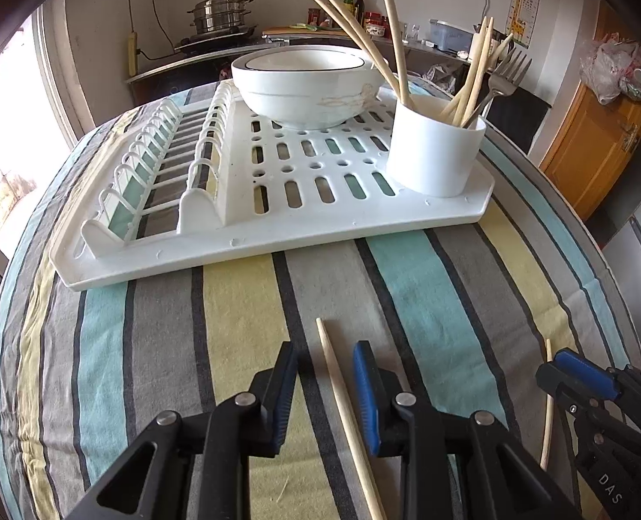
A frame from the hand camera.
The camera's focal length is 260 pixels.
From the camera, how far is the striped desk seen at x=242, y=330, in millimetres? From the viewpoint of this photo, the striped desk seen at x=242, y=330 is 130 mm away.
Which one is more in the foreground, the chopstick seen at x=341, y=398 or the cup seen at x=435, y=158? From the camera's viewpoint, the closer of the chopstick seen at x=341, y=398 and the cup seen at x=435, y=158 is the chopstick.
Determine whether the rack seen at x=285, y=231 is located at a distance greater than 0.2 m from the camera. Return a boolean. false
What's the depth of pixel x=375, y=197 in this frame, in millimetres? Pixel x=375, y=197 is at a depth of 179 mm.
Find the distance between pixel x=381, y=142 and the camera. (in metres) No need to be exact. The range from the camera to pixel x=381, y=142 is 0.24 m.
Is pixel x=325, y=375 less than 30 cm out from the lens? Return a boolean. true
